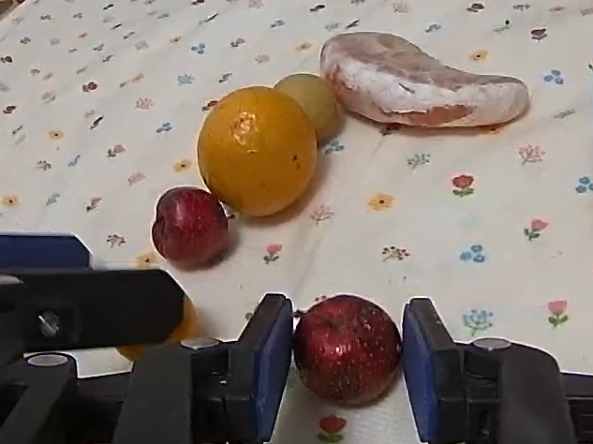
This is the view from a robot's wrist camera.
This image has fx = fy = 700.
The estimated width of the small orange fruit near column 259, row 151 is 3.8 cm.
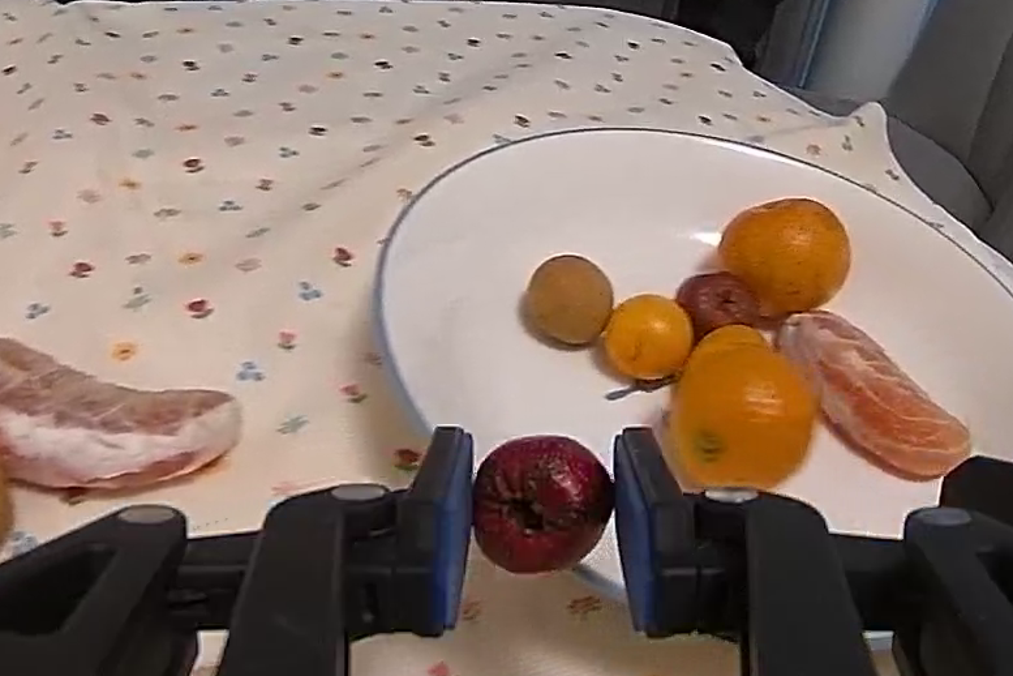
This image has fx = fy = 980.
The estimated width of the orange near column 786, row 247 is 3.6 cm.
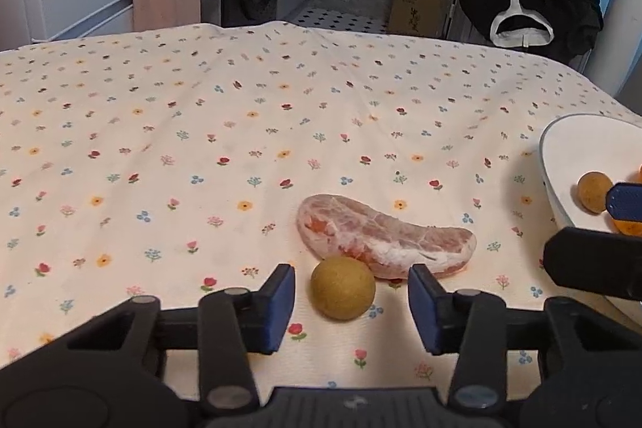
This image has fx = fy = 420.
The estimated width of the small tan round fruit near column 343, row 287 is 2.7 cm.
